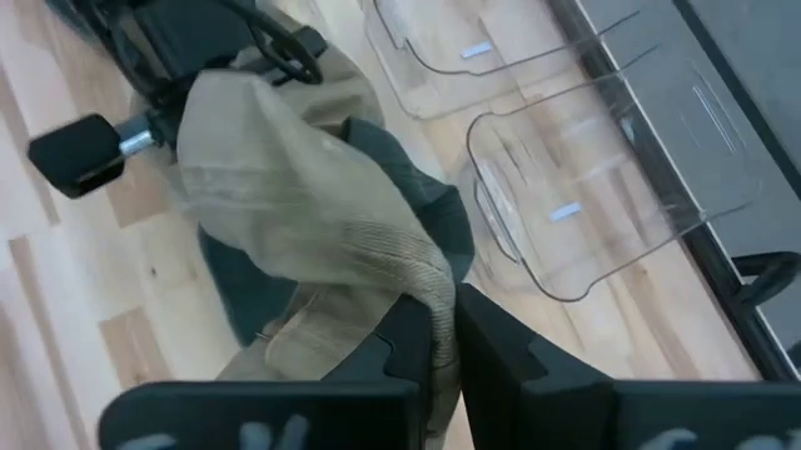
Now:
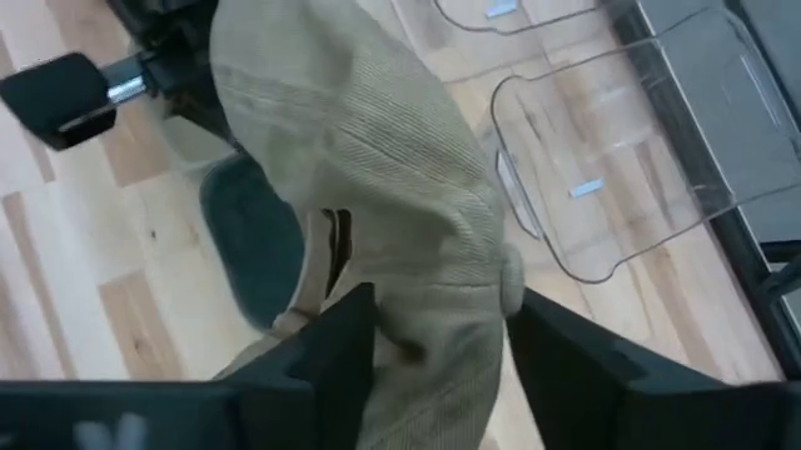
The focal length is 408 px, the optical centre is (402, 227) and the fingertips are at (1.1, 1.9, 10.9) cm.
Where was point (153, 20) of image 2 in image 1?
[161, 84]
